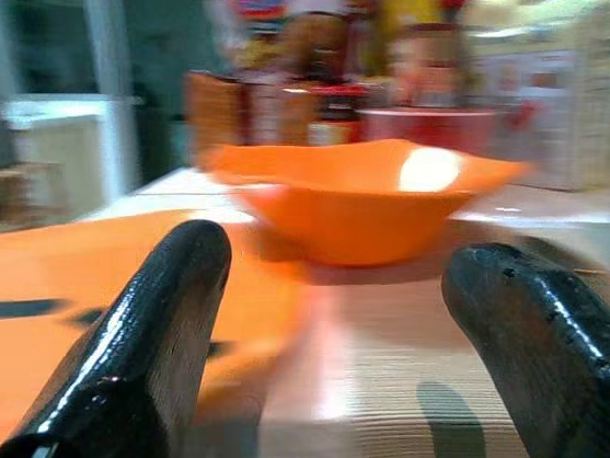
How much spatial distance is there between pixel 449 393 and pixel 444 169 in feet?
0.643

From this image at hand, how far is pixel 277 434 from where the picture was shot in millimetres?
144

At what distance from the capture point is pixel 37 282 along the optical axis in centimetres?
23.6

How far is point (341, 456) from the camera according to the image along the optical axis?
0.142m

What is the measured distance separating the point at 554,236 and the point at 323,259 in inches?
6.71

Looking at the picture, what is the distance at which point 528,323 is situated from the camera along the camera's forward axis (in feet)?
0.236

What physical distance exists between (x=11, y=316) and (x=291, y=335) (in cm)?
12.8

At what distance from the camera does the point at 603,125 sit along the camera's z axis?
442 mm

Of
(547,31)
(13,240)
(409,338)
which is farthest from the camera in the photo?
(547,31)

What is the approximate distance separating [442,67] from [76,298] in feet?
1.214

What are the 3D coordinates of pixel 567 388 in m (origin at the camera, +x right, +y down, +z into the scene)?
(0.038, 0.023, 0.063)

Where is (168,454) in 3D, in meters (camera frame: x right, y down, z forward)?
(-0.021, 0.035, 0.069)

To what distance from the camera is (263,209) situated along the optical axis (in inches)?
9.12

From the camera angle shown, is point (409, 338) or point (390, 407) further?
point (409, 338)

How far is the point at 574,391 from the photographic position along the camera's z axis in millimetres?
62

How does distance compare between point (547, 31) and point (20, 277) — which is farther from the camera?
point (547, 31)

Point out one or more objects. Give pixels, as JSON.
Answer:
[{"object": "bowl", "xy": [359, 196]}]

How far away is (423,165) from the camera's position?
0.333 meters
